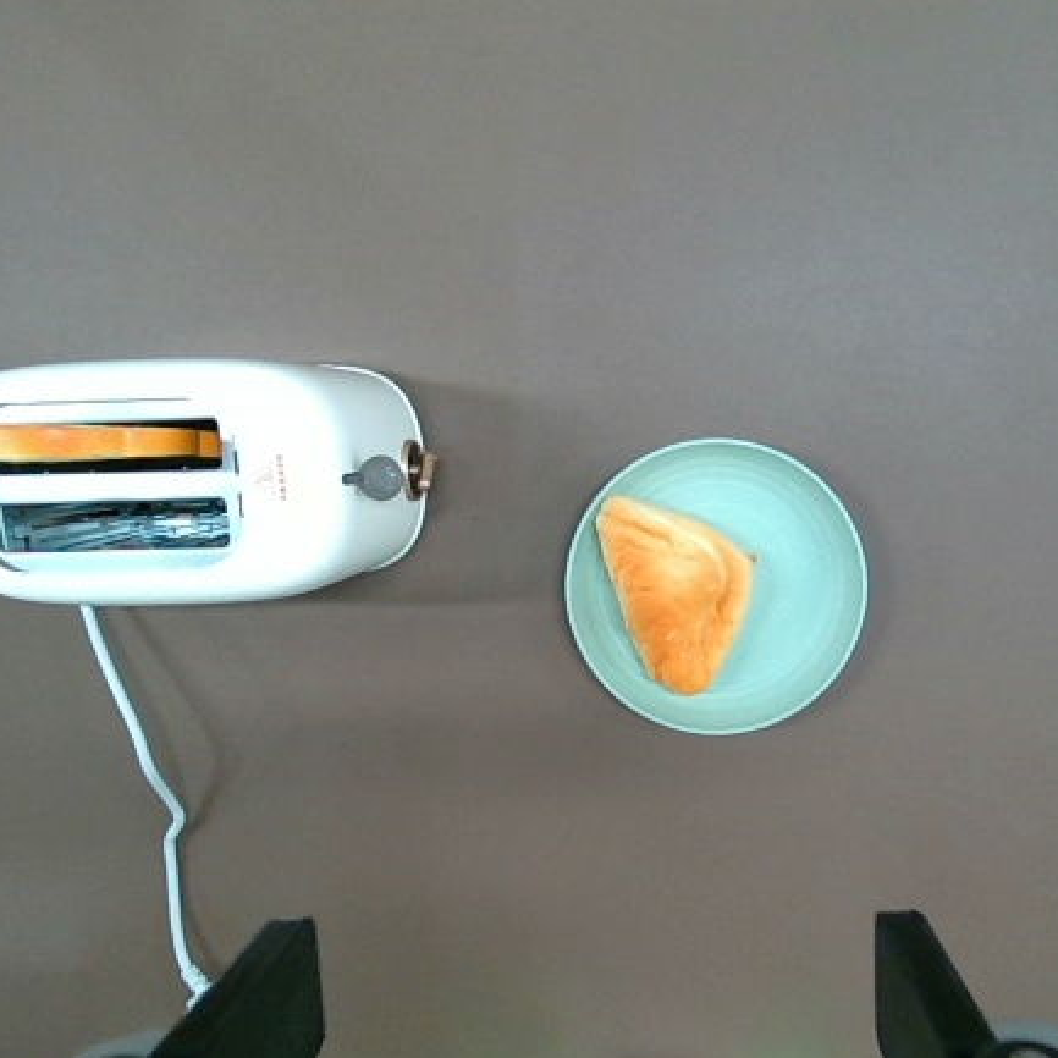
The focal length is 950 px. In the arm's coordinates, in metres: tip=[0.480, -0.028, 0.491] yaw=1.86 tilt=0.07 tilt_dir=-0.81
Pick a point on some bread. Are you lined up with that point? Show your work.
Bread: pixel (680, 580)
Going straight down, the gripper lands at: (698, 552)
Error right in the picture ~ -0.011 m
Error up in the picture ~ -0.017 m
Picture right, in the arm's axes = (cos(yaw), sin(yaw)) = (cos(1.86), sin(1.86)) = (-0.285, 0.958)
Picture up, in the arm's axes = (-sin(yaw), cos(yaw)) = (-0.958, -0.285)
Move = error right * picture right + error up * picture up = -0.011 * (-0.285, 0.958) + (-0.017) * (-0.958, -0.285) = (0.019, -0.006) m
Goal = tip + move = (0.480, -0.028) + (0.019, -0.006) = (0.499, -0.034) m
Distance to move = sqrt(0.019**2 + (-0.006)**2) = 0.01992 m
Lined up (within 0.02 m)? 0.01992 < 0.02, so yes
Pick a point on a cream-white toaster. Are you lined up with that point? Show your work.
Cream-white toaster: pixel (289, 489)
Going straight down, the gripper lands at: (698, 552)
Error right in the picture ~ -0.205 m
Error up in the picture ~ 0.051 m
Picture right, in the arm's axes = (cos(yaw), sin(yaw)) = (cos(1.86), sin(1.86)) = (-0.285, 0.958)
Picture up, in the arm's axes = (-sin(yaw), cos(yaw)) = (-0.958, -0.285)
Move = error right * picture right + error up * picture up = -0.205 * (-0.285, 0.958) + 0.051 * (-0.958, -0.285) = (0.010, -0.211) m
Goal = tip + move = (0.480, -0.028) + (0.010, -0.211) = (0.490, -0.239) m
Distance to move = sqrt(0.010**2 + (-0.211)**2) = 0.211 m
Lined up (within 0.02 m)? 0.211 >= 0.02, so no
